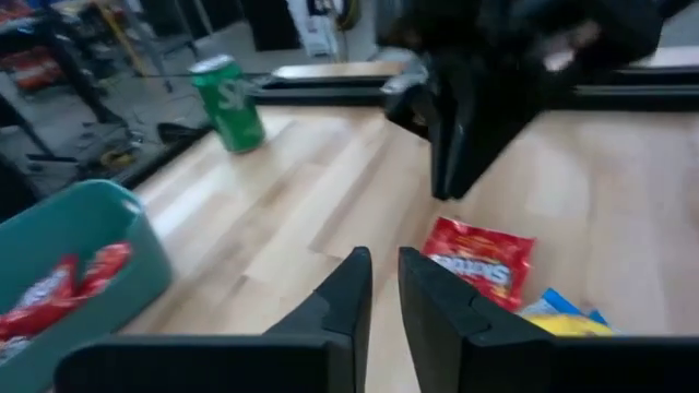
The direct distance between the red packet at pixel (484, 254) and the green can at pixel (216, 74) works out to 37.5 centimeters.
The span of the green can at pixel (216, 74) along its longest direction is 12.7 centimeters.
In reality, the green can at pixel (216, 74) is 5.8 centimeters wide.
